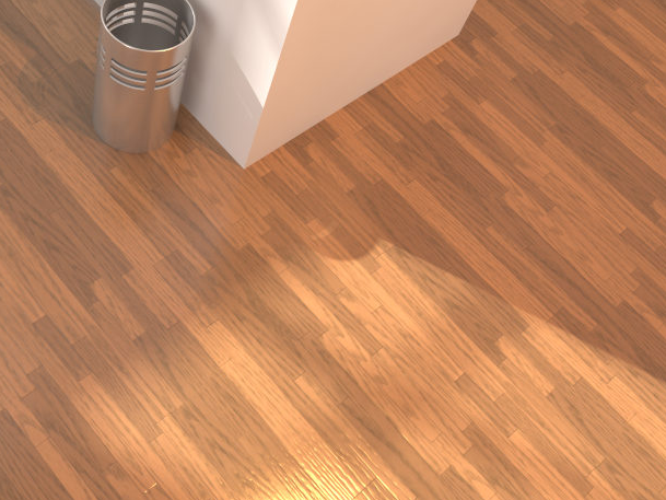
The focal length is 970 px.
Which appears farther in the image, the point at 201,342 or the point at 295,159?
the point at 295,159

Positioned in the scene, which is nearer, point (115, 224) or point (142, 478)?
point (142, 478)

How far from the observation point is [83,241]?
2.60 meters

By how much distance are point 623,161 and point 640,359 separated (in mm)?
713

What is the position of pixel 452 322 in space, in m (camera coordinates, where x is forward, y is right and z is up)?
(2.77, 0.33, -0.20)

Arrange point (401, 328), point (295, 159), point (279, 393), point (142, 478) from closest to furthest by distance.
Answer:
point (142, 478) < point (279, 393) < point (401, 328) < point (295, 159)

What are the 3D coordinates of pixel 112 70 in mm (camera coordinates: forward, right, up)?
(2501, -582, 473)

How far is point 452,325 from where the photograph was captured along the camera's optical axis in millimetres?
2768

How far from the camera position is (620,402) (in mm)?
2785

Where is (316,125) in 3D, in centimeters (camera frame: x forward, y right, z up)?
(300, -5, 39)

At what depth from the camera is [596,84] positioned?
11.2 feet

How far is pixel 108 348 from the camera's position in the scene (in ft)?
8.09

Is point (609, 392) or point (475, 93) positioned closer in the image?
point (609, 392)

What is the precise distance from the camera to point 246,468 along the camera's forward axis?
241 cm

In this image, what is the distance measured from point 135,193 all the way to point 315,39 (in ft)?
2.22

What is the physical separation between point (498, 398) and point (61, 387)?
45.5 inches

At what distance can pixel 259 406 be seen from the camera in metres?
2.50

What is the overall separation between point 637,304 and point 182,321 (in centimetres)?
136

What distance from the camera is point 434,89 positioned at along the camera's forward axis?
3.21 metres

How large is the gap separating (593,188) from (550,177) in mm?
143

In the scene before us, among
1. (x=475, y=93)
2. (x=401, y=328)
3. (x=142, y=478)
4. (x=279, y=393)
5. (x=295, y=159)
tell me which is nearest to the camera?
(x=142, y=478)

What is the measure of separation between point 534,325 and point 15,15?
1.82 metres

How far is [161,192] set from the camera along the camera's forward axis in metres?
2.74
